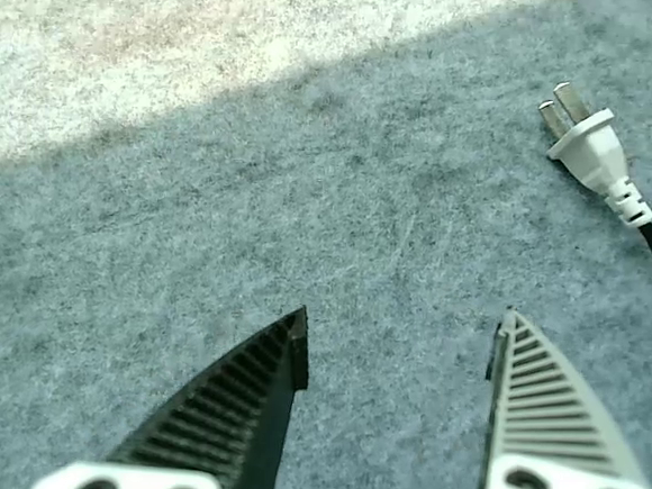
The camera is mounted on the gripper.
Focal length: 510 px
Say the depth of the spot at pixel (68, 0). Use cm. I'd estimate 21.3 centimeters.
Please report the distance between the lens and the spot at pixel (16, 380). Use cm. Somewhere near 17.1 centimeters.
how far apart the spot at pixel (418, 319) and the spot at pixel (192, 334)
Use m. It's about 0.076 meters.
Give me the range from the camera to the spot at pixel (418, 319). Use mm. Somewhere near 171 millimeters.
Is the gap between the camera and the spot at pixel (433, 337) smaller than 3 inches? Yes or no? no
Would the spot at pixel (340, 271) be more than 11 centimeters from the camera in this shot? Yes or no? yes
